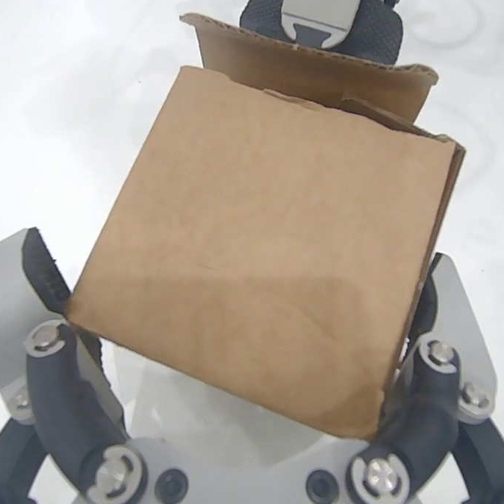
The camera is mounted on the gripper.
Does the carton measure wider than 0.2 meters across? True or false?
False
